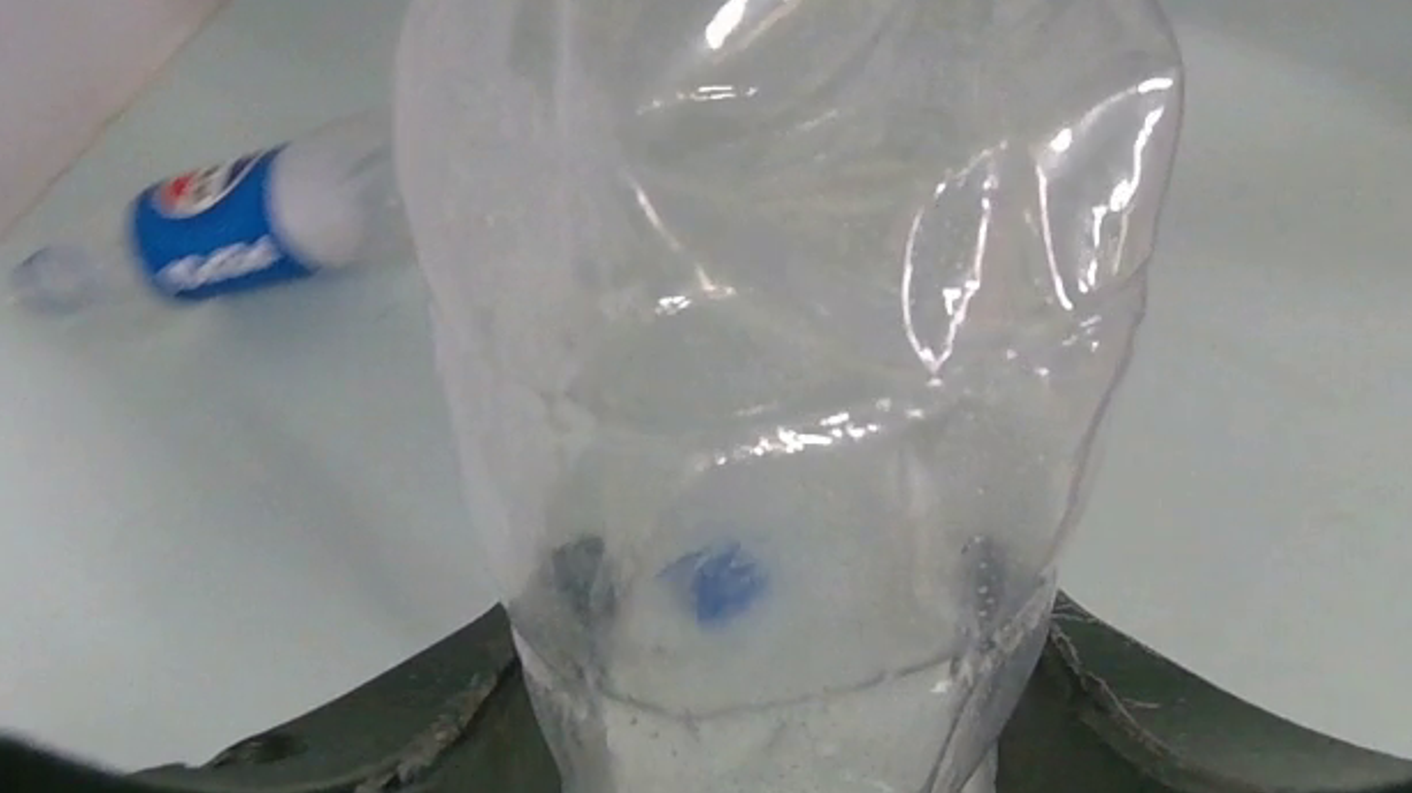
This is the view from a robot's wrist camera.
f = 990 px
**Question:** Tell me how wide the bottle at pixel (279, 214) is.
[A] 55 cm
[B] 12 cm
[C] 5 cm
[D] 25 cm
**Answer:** [C]

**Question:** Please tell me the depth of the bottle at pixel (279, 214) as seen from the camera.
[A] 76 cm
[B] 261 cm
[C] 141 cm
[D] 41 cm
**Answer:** [D]

